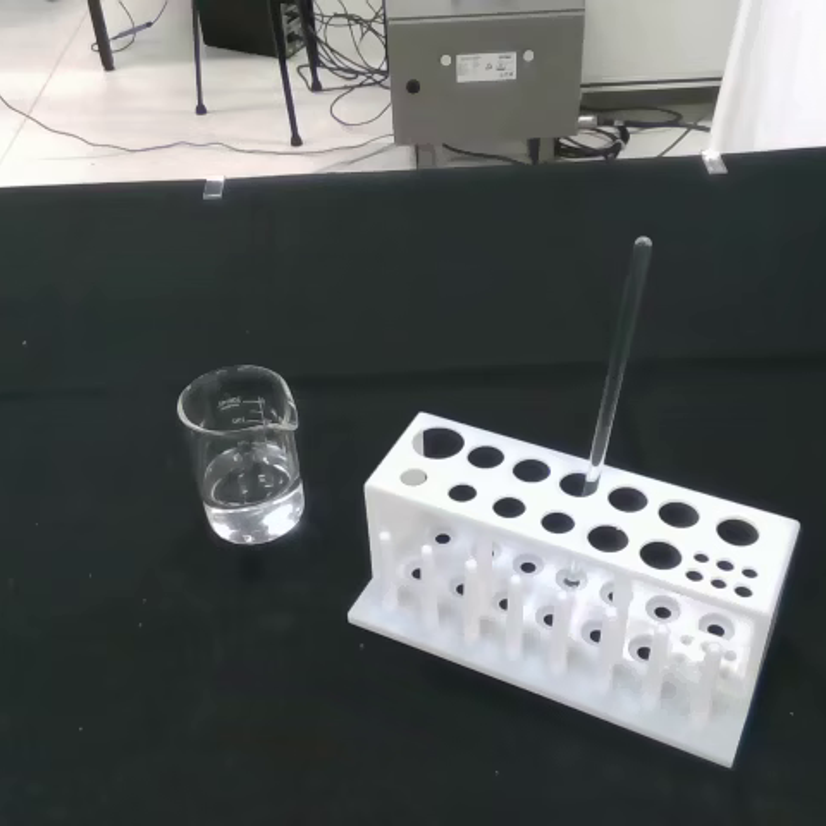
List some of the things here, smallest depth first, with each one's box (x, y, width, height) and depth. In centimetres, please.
1. glass stirring rod: [582, 236, 70, 260], 51.7 cm
2. white test tube rack: [349, 413, 449, 353], 55.1 cm
3. clear glass beaker: [177, 367, 128, 177], 69.1 cm
4. gray metal box: [385, 0, 200, 145], 250.4 cm
5. black cable: [556, 122, 74, 40], 284.8 cm

